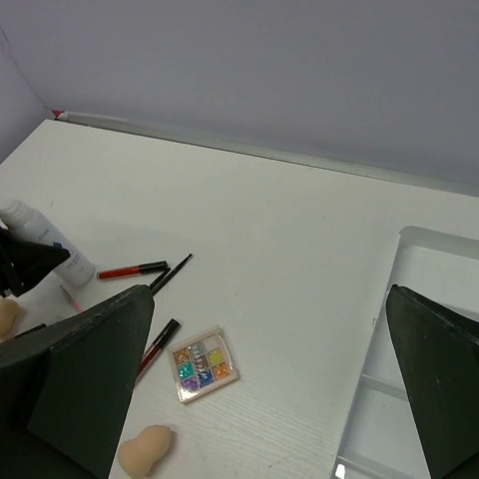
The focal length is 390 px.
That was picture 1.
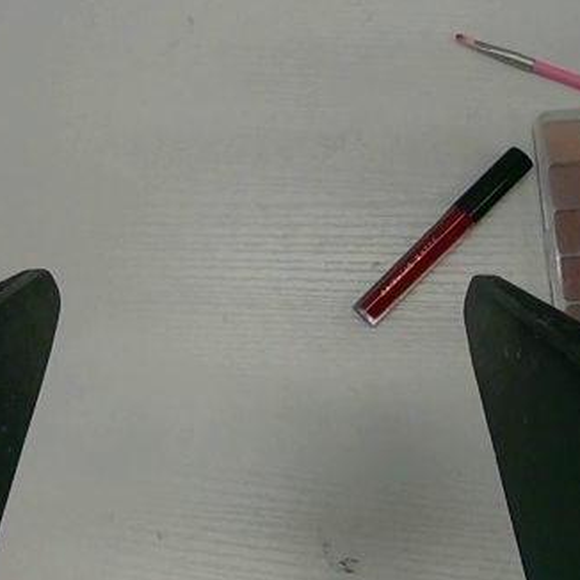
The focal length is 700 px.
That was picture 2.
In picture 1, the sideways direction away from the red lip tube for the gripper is right.
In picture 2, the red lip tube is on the right.
